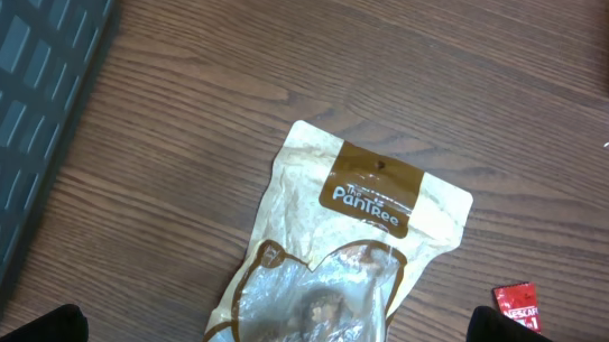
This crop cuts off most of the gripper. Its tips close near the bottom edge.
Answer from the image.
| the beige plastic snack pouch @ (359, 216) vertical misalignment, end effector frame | down 5.9cm |
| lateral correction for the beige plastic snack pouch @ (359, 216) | right |
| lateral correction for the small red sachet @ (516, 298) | right |
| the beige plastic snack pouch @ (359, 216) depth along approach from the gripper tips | 16.4cm |
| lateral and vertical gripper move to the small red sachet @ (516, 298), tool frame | right 20.1cm, then down 13.3cm |
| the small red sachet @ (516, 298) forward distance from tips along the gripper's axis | 15.9cm |
